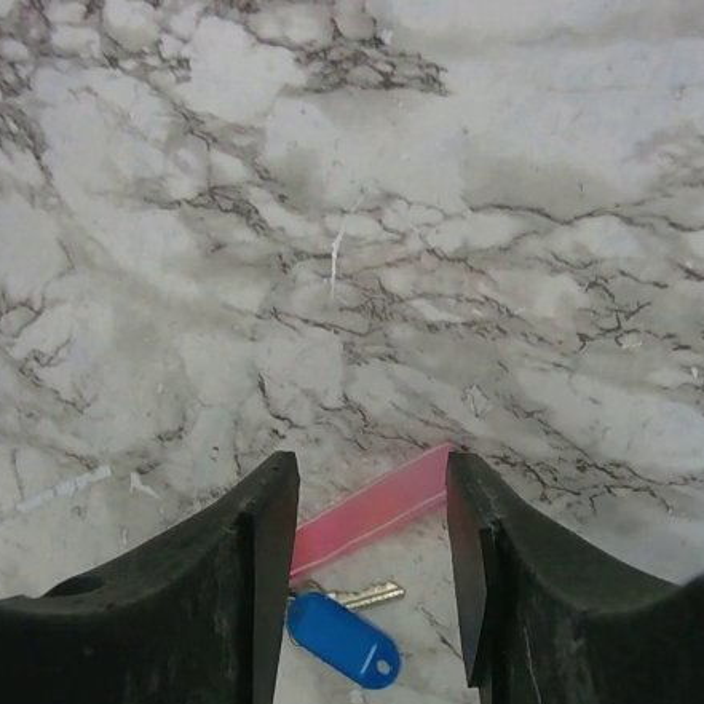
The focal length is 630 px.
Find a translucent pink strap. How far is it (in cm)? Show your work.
Pixel: (403, 495)
Edge pixels: (360, 489), (384, 536)
Apparent span = √((384 - 360)² + (536 - 489)²) = 53 px
Real span ≈ 2.0 cm
Depth = focal length · real span / apparent span = 630 · 2.0 / 53 = 23.8 cm
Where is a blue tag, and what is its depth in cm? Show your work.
Pixel: (324, 626)
Edge pixels: (327, 663), (359, 616)
Apparent span = √((359 - 327)² + (663 - 616)²) = 57 px
Real span ≈ 2.2 cm
Depth = focal length · real span / apparent span = 630 · 2.2 / 57 = 24.3 cm
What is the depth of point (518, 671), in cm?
7.0
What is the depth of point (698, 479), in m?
0.20
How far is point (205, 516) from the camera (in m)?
0.10
